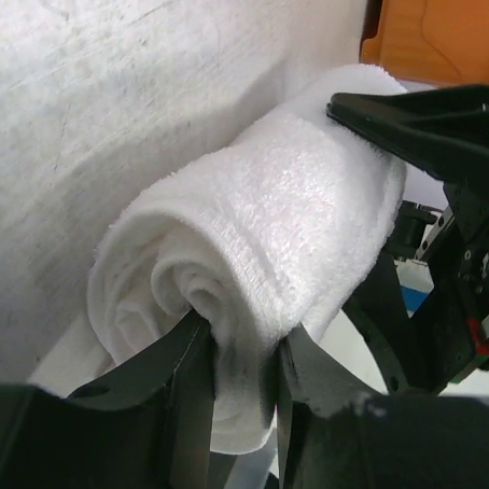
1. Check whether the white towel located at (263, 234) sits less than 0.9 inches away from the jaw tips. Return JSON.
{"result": false}
